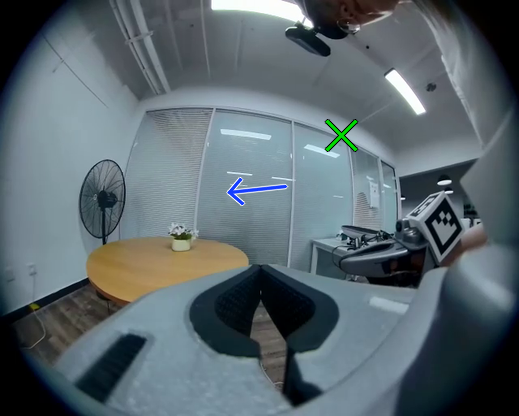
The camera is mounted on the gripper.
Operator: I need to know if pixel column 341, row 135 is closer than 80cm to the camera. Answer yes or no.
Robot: no
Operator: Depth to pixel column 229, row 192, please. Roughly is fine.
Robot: 132cm
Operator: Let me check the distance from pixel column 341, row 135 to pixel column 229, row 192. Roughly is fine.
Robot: 211cm
